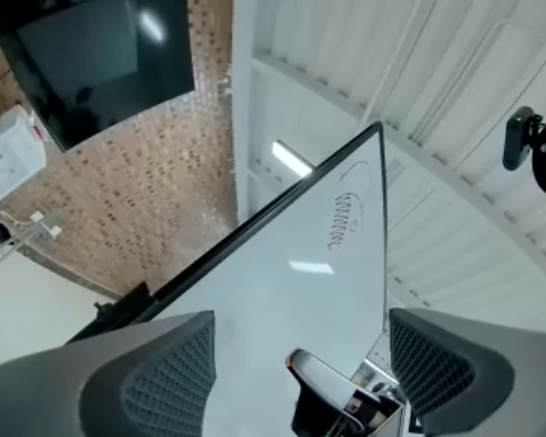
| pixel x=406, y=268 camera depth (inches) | 97.0 |
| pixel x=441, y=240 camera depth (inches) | 72.2 |
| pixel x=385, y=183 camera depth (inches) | 23.3 |
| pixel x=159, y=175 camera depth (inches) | 86.2 |
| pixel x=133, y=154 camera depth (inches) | 70.7 |
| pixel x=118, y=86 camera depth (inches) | 29.7 |
